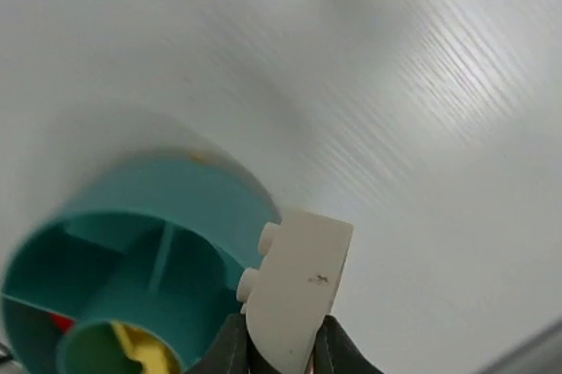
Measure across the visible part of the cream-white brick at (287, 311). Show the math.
Physical size: about 2.3 cm
Edges: (238, 295), (322, 323)
Size in pixels = sqrt((322 - 238)^2 + (323 - 295)^2) = 89 px
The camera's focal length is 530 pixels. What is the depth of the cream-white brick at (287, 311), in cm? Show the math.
Distance from the camera = focal length * physical size / size in pixels = 530 * 2.3 / 89 = 13.7 cm
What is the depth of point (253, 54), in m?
0.290
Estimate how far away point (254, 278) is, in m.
0.138
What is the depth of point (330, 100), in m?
0.298
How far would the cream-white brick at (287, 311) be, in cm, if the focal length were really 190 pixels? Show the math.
Distance from the camera = focal length * physical size / size in pixels = 190 * 2.3 / 89 = 4.9 cm
